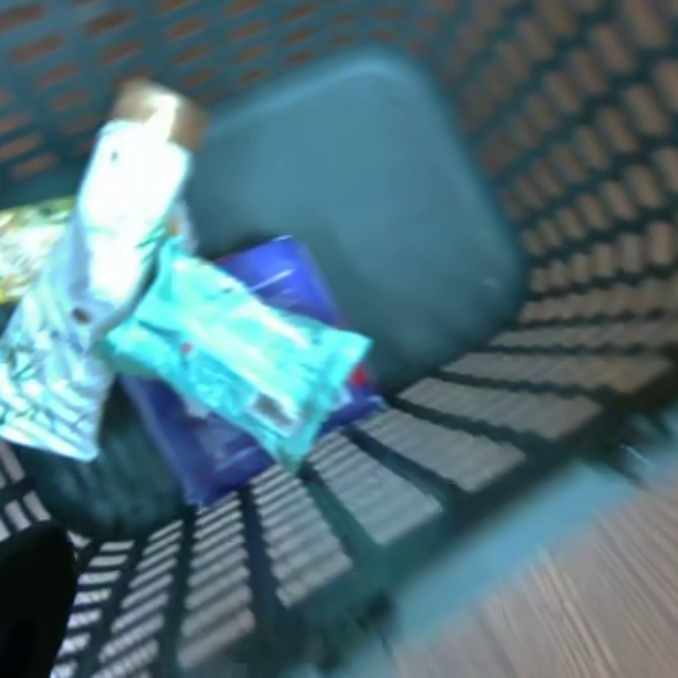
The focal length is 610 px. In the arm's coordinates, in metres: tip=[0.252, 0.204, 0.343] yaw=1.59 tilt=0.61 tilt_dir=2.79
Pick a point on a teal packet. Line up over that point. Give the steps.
Teal packet: pixel (242, 349)
Where the gripper would land: (271, 450)
Error right in the image ≈ -0.018 m
Error up in the image ≈ 0.054 m
Image right, in the arm's axes = (cos(yaw), sin(yaw)) = (cos(1.59), sin(1.59)) = (-0.019, 1.000)
Image up, in the arm's axes = (-sin(yaw), cos(yaw)) = (-1.000, -0.019)
Move = error right · image right + error up · image up = -0.018 · (-0.019, 1.000) + 0.054 · (-1.000, -0.019) = (-0.054, -0.019) m
New position = tip + move = (0.252, 0.204) + (-0.054, -0.019) = (0.198, 0.185) m
Distance to move = √((-0.054)² + (-0.019)²) = 0.057 m
Lined up before moving (within 0.02 m)? 0.057 ≥ 0.02, so no
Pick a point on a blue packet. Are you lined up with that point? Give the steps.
Blue packet: pixel (258, 424)
Where the gripper would land: (271, 450)
Error right in the image ≈ -0.008 m
Error up in the image ≈ 0.014 m
Image right, in the arm's axes = (cos(yaw), sin(yaw)) = (cos(1.59), sin(1.59)) = (-0.019, 1.000)
Image up, in the arm's axes = (-sin(yaw), cos(yaw)) = (-1.000, -0.019)
Move = error right · image right + error up · image up = -0.008 · (-0.019, 1.000) + 0.014 · (-1.000, -0.019) = (-0.014, -0.008) m
New position = tip + move = (0.252, 0.204) + (-0.014, -0.008) = (0.238, 0.196) m
Distance to move = √((-0.014)² + (-0.008)²) = 0.016 m
Lined up (within 0.02 m)? 0.016 < 0.02, so yes
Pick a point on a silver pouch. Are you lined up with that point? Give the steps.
Silver pouch: pixel (81, 283)
Where the gripper would land: (271, 450)
Error right in the image ≈ -0.102 m
Error up in the image ≈ 0.088 m
Image right, in the arm's axes = (cos(yaw), sin(yaw)) = (cos(1.59), sin(1.59)) = (-0.019, 1.000)
Image up, in the arm's axes = (-sin(yaw), cos(yaw)) = (-1.000, -0.019)
Move = error right · image right + error up · image up = -0.102 · (-0.019, 1.000) + 0.088 · (-1.000, -0.019) = (-0.086, -0.104) m
New position = tip + move = (0.252, 0.204) + (-0.086, -0.104) = (0.166, 0.100) m
Distance to move = √((-0.086)² + (-0.104)²) = 0.135 m
Lined up (within 0.02 m)? 0.135 ≥ 0.02, so no
